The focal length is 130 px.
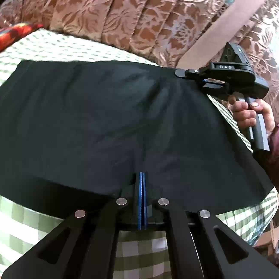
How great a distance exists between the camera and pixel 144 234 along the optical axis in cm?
9.6

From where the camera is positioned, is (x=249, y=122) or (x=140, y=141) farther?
(x=249, y=122)

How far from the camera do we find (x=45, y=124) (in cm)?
10.6

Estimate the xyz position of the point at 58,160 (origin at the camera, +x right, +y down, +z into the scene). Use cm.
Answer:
(-7.0, 1.8, 9.7)

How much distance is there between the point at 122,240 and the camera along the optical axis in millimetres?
86

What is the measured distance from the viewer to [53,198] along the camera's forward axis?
8.1 cm

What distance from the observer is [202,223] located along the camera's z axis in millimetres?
54

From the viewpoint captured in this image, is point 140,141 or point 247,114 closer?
point 140,141

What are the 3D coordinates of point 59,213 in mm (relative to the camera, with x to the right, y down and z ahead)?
(-63, 57, 77)

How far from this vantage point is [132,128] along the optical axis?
0.146 m

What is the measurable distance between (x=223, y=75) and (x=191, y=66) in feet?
1.026

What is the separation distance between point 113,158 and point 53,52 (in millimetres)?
315

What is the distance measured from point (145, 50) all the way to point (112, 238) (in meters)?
0.494

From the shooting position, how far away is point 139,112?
0.160m

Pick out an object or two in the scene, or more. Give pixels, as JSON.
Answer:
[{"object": "green-and-white checked cloth", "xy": [35, 225]}]

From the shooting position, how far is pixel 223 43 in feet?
0.994

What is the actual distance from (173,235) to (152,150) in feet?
0.332
